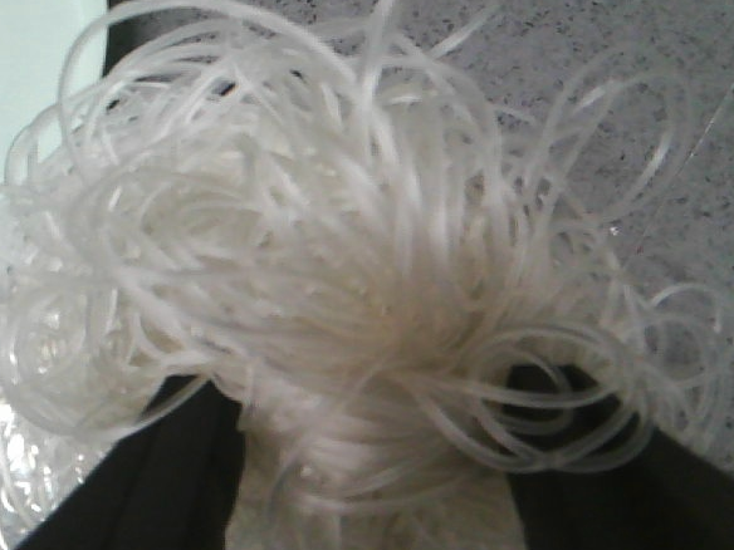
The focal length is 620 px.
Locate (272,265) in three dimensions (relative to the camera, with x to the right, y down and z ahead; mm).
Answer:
(-15, -2, 99)

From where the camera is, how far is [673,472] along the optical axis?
0.075m

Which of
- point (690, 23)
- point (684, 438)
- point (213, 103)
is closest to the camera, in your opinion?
point (213, 103)

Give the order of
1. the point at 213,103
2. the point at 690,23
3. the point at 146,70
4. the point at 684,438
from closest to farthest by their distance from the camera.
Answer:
the point at 213,103, the point at 146,70, the point at 684,438, the point at 690,23

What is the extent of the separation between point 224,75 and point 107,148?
28 millimetres

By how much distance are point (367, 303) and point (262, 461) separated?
2.9cm

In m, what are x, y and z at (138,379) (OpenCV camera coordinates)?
(-0.037, 0.017, 0.102)

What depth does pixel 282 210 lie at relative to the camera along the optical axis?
0.103 metres

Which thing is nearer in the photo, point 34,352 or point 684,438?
point 34,352

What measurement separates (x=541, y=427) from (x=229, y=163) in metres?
0.068

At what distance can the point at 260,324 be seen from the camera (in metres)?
0.094

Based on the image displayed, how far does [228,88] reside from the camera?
0.415 ft

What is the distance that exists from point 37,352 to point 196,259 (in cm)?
3.6

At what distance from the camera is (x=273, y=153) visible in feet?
0.349

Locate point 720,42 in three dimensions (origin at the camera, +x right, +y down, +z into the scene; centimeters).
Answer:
(13.3, -8.8, 23.3)

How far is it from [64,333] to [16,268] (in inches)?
0.75

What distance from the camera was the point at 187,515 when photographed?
73 mm

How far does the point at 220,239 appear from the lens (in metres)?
0.103

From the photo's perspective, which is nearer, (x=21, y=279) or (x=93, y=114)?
(x=21, y=279)

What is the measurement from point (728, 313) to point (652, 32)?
10.5cm

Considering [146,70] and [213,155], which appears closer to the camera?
[213,155]

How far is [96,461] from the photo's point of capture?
0.374ft

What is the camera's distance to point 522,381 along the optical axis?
0.096 m
